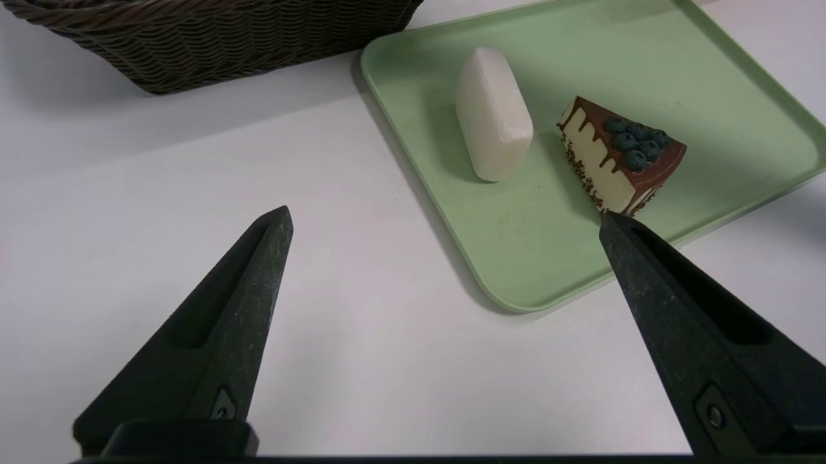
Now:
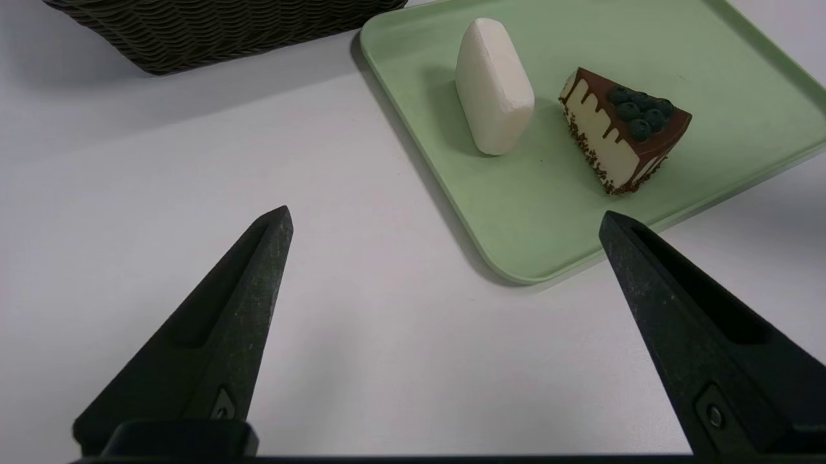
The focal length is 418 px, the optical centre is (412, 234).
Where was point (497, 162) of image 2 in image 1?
[494, 188]
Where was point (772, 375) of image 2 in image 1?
on the gripper
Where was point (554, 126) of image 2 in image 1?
[552, 152]
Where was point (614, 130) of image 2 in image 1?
[611, 160]
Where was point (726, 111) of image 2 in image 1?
[720, 139]
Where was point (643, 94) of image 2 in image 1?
[639, 125]
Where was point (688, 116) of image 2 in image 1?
[682, 147]
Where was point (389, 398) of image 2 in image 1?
[384, 427]
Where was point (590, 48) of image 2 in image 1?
[588, 73]
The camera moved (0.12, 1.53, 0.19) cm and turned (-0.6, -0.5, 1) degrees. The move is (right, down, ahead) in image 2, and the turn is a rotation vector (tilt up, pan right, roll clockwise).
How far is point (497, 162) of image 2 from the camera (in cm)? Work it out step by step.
In image 1: (494, 188)
Lens distortion: small
Corrected for the turn = (494, 188) rotated by (0.6, 0.5, -1) degrees = (497, 182)
Parallax in y = 182 - 162 = 20 px
Pixels from centre = 182 - 234 = -52 px
Depth = (focal length * move down - pixels from centre * move ahead) / parallax = (418 * 1.53 - (-52) * 0.19) / 20 = (639.54 - (-9.88)) / 20 = 649.42 / 20 = 32.5 cm
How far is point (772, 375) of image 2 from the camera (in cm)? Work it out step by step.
In image 1: it moves with the camera, so can't triangulate
Depth by eye ~ 6.8 cm
